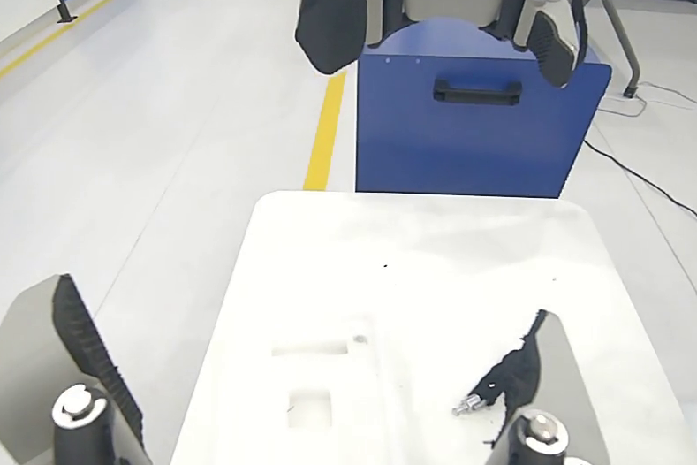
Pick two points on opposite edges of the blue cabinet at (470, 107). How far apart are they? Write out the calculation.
Real size ≈ 40.6 cm
Edge pixels: (356, 104), (595, 112)
Size in the image = √((595 - 356)² + (112 - 104)²) = 239 px
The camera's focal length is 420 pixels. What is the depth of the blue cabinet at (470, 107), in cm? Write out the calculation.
Distance from the camera = focal length × real size / size in the image = 420 × 40.6 / 239 = 71.3 cm
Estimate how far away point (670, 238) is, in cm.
153.1
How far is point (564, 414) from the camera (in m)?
0.09
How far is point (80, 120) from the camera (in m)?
2.33
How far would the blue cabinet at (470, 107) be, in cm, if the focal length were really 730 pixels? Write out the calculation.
Distance from the camera = focal length × real size / size in the image = 730 × 40.6 / 239 = 124.0 cm
